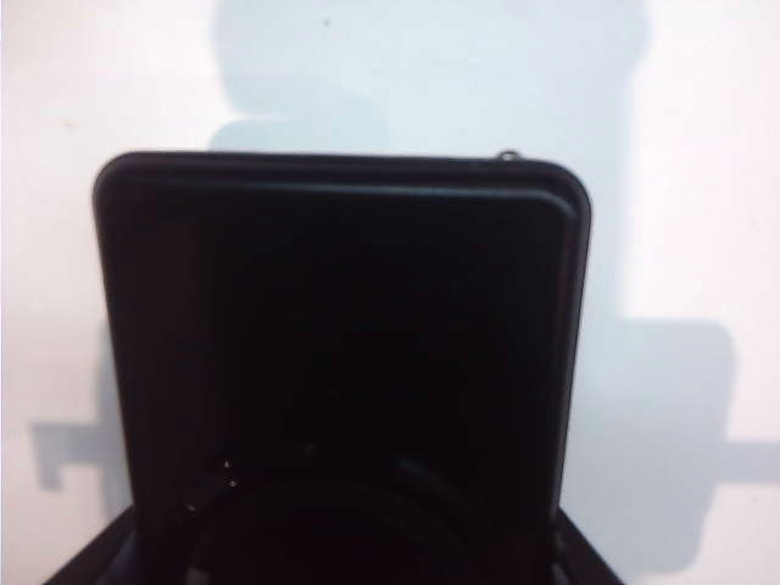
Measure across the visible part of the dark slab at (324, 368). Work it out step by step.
Physical span ≈ 6.5 cm
Opposite edges: (116, 368), (573, 368)
Apparent span = 573 - 116 = 457 px
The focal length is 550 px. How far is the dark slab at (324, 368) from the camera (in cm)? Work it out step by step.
Depth = focal length · physical span / apparent span = 550 · 6.5 / 457 = 7.8 cm
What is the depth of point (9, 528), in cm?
14.0
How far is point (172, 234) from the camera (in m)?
0.074
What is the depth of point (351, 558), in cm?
8.0
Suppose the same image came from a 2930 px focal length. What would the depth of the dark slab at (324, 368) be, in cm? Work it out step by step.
Depth = focal length · physical span / apparent span = 2930 · 6.5 / 457 = 41.7 cm
